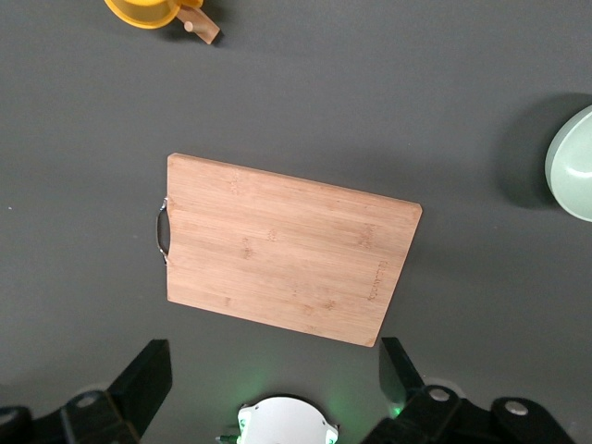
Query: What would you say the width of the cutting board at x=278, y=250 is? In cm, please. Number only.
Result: 32.6
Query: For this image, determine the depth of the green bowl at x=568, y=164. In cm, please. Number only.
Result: 39.7
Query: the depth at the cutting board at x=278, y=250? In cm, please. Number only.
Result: 49.7
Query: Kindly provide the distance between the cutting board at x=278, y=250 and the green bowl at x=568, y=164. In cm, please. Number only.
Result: 35.8
